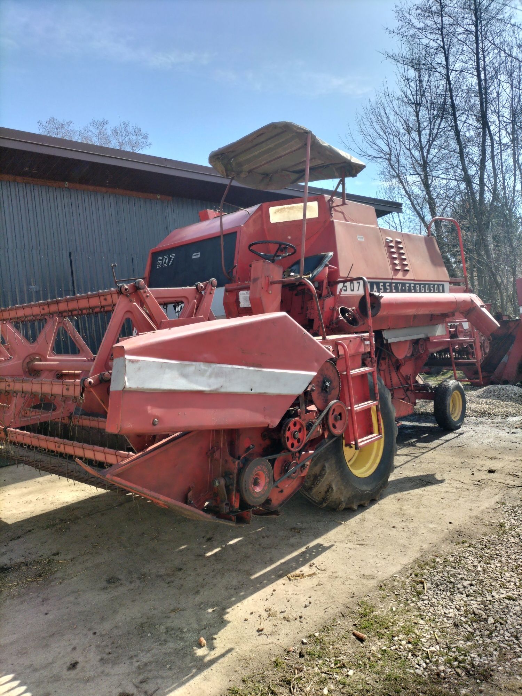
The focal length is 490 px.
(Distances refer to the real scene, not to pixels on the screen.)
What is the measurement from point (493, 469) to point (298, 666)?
3.25m

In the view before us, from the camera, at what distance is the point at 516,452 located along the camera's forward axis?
5219 millimetres

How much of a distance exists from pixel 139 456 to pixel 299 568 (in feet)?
4.34

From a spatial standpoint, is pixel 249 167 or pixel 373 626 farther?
pixel 249 167

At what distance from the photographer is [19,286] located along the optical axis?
6645 millimetres

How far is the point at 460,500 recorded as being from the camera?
4027 mm

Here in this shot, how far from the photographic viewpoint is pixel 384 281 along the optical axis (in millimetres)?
5008

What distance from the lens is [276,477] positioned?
3.16m

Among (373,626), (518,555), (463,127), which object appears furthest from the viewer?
(463,127)

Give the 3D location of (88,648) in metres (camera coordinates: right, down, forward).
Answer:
(-0.85, 1.47, 2.42)

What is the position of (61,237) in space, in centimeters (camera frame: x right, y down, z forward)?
(-289, -161, 716)

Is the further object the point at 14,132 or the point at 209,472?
the point at 14,132

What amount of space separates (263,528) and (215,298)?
2.01 metres

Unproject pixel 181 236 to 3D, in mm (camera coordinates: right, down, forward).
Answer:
(-847, -1179, 5230)

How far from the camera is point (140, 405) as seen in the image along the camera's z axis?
222 cm

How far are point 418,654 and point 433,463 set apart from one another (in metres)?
3.12

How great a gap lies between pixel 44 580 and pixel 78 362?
1.42m

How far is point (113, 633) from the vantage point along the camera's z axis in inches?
99.6

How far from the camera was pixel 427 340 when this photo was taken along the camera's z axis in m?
6.16

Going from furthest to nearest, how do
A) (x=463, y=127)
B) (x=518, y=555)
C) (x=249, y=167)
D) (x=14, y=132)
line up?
(x=463, y=127) → (x=14, y=132) → (x=249, y=167) → (x=518, y=555)

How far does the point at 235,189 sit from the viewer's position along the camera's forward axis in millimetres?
9320

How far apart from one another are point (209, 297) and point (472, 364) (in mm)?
6436

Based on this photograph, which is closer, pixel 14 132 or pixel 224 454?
pixel 224 454
